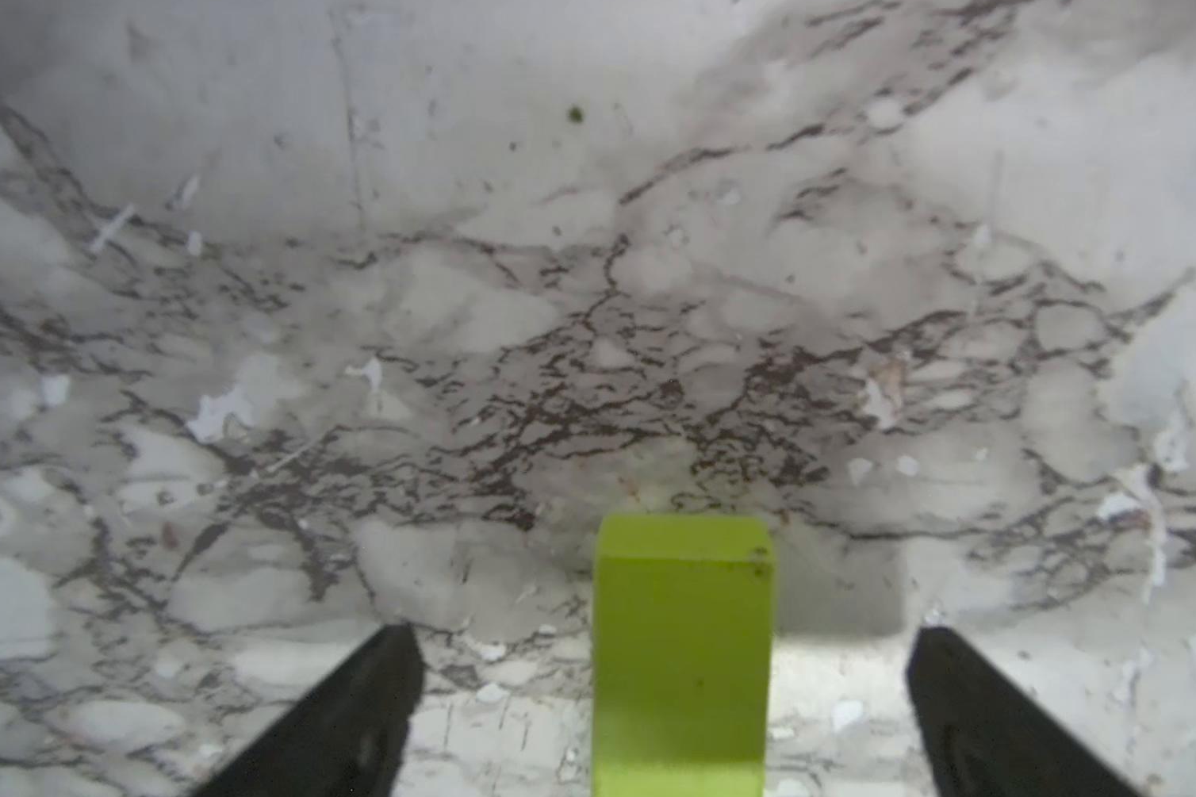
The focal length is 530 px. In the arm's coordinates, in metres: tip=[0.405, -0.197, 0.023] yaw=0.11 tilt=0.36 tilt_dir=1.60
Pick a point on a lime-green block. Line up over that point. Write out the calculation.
Lime-green block: pixel (680, 669)
Where the gripper would land: (661, 648)
Error right in the image ≈ 0.003 m
Error up in the image ≈ 0.001 m
Image right, in the arm's axes = (cos(yaw), sin(yaw)) = (cos(0.11), sin(0.11)) = (0.994, 0.110)
Image up, in the arm's axes = (-sin(yaw), cos(yaw)) = (-0.110, 0.994)
Move = error right × image right + error up × image up = 0.003 × (0.994, 0.110) + 0.001 × (-0.110, 0.994) = (0.003, 0.001) m
Target = tip + move = (0.405, -0.197) + (0.003, 0.001) = (0.408, -0.196) m
Length of the move = √(0.003² + 0.001²) = 0.003 m
Lined up to begin with (within 0.02 m)? 0.003 < 0.02, so yes
